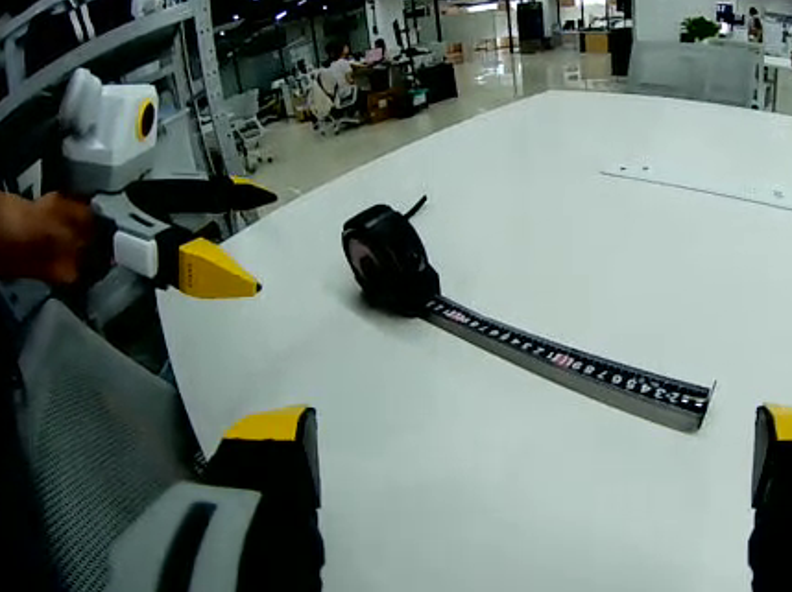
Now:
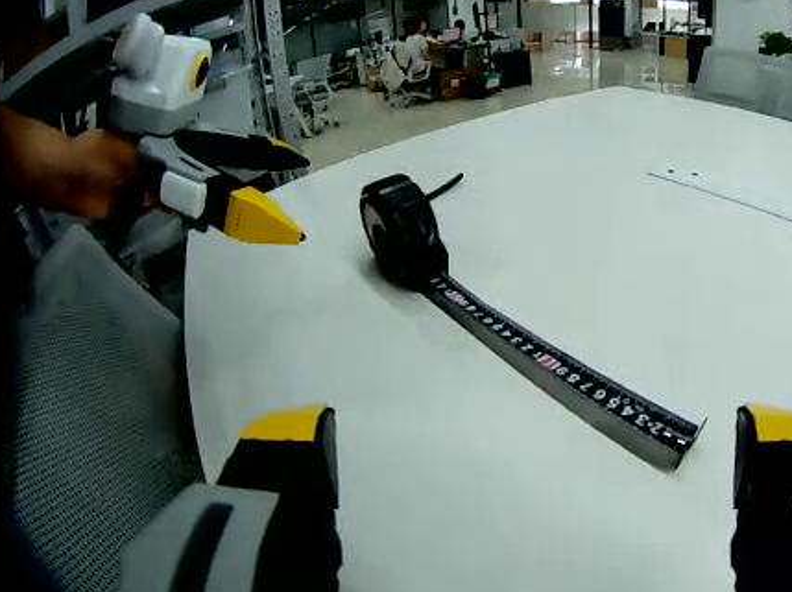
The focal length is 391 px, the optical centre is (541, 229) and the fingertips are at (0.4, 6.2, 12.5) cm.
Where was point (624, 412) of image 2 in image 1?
[643, 389]
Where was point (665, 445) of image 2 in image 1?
[685, 410]
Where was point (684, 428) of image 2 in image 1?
[698, 393]
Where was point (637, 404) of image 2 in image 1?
[652, 381]
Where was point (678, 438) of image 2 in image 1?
[695, 401]
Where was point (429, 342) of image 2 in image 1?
[434, 363]
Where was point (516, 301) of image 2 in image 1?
[511, 310]
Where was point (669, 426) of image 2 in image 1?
[684, 394]
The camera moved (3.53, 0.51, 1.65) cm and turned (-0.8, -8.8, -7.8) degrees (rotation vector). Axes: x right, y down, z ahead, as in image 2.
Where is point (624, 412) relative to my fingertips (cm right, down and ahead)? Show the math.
Same point in image 1: (643, 389)
Lens distortion: large, but it has little effect on this depth
Without the rotation = (643, 389) rotated by (0.8, 8.8, 7.8) degrees = (685, 407)
Shift in x = 685 - 624 = 61 px
Pixels from centre = 685 - 541 = 144 px
Depth = (focal length · move right - pixels from centre · move ahead) / shift = (391 · 3.53 - 144 · 1.65) / 61 = (1380.23 - 237.6) / 61 = 1142.63 / 61 = 18.7 cm
Right of the camera ≈ 4.4 cm
Down from the camera ≈ 9.6 cm
From the fingertips = (right, down, depth) - fingertips = (4.4, 9.6, 18.7) - (0.4, 6.2, 12.5) = (4.0, 3.4, 6.2) cm
Between the fingers? no
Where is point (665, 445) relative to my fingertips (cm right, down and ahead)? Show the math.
Same point in image 1: (685, 410)
Lens distortion: large, but it has little effect on this depth
Without the rotation = (685, 410) rotated by (0.8, 8.8, 7.8) degrees = (728, 438)
Shift in x = 728 - 665 = 63 px
Pixels from centre = 728 - 541 = 187 px
Depth = (focal length · move right - pixels from centre · move ahead) / shift = (391 · 3.53 - 187 · 1.65) / 63 = (1380.23 - 308.55) / 63 = 1071.68 / 63 = 17.0 cm
Right of the camera ≈ 6.3 cm
Down from the camera ≈ 11.0 cm
From the fingertips = (right, down, depth) - fingertips = (6.3, 11.0, 17.0) - (0.4, 6.2, 12.5) = (5.9, 4.8, 4.5) cm
Between the fingers? no
